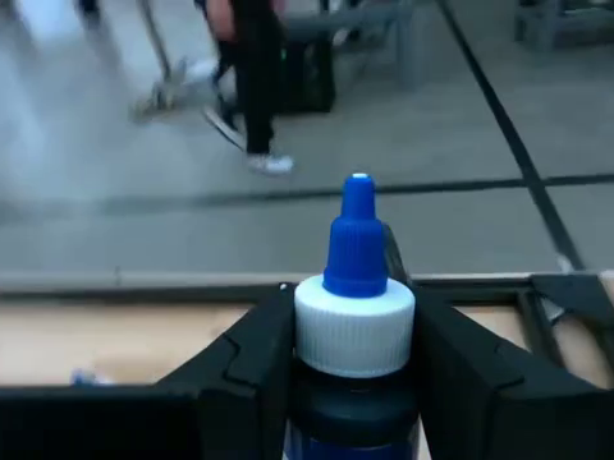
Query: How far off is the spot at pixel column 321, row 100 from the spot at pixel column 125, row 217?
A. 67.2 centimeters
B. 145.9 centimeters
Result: B
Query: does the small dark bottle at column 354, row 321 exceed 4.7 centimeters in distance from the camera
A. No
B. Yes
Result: B
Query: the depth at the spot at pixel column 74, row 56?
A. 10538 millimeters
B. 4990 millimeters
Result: B
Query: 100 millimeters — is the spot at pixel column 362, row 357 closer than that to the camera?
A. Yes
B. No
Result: A
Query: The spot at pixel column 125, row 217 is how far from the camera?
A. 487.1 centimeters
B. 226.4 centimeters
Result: B
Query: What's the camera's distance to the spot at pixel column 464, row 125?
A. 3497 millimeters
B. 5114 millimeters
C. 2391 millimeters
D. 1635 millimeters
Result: C
